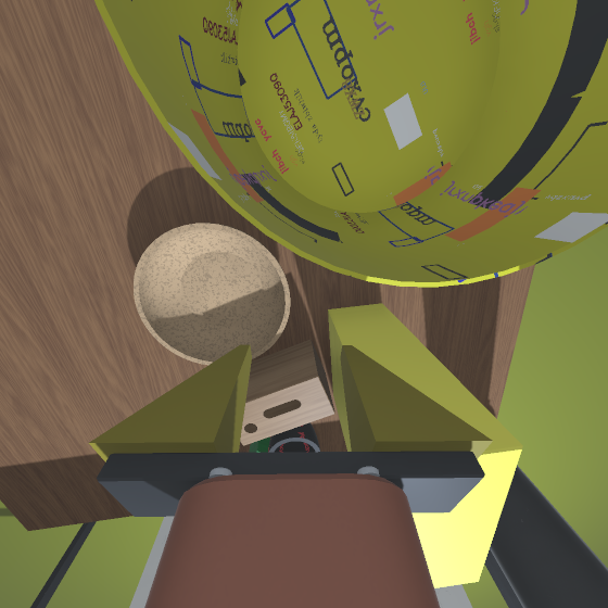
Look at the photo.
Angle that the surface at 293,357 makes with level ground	90 deg
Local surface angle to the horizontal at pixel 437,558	0 deg
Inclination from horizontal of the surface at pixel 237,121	66 deg
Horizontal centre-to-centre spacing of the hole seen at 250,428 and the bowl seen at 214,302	10.2 centimetres
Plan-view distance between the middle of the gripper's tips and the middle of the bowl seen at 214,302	5.9 centimetres
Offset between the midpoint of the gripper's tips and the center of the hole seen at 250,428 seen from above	11.6 centimetres
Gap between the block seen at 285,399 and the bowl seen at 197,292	1.8 centimetres
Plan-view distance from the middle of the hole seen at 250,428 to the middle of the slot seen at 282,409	3.2 centimetres
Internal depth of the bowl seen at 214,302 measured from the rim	2.6 centimetres
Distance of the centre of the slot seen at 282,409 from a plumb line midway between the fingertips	9.2 centimetres
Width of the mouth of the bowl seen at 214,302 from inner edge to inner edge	10.7 centimetres
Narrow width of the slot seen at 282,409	1.0 centimetres
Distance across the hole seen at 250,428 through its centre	1.1 centimetres
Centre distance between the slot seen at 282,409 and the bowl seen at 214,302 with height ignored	9.5 centimetres
